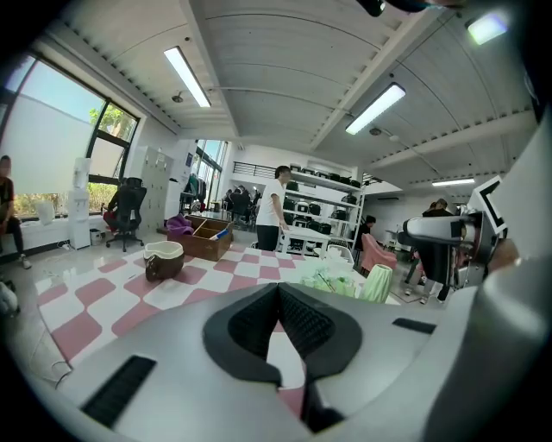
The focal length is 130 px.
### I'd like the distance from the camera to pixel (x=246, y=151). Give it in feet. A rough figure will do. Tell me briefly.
About 18 feet from the camera.

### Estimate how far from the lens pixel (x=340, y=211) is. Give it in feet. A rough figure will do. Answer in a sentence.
Pixel (x=340, y=211) sits about 10 feet away.

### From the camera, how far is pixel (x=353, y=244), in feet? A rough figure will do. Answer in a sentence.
I'd estimate 9 feet.

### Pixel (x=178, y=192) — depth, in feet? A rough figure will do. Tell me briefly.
Roughly 9 feet from the viewpoint.

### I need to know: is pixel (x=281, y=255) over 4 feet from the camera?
No

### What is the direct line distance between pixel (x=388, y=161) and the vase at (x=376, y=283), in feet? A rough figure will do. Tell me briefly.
13 feet

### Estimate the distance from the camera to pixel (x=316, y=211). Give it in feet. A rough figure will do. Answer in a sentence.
I'd estimate 9 feet.

